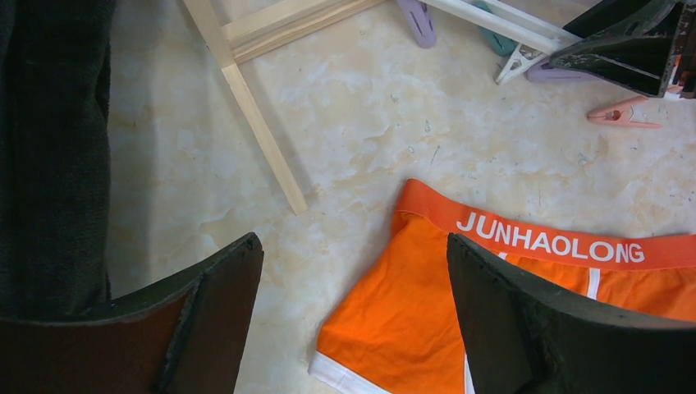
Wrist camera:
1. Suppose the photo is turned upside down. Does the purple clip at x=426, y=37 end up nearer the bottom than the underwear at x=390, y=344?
yes
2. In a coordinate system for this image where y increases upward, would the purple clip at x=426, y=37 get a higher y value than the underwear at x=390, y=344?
yes
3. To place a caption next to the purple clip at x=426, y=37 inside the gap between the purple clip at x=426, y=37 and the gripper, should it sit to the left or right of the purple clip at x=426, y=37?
left
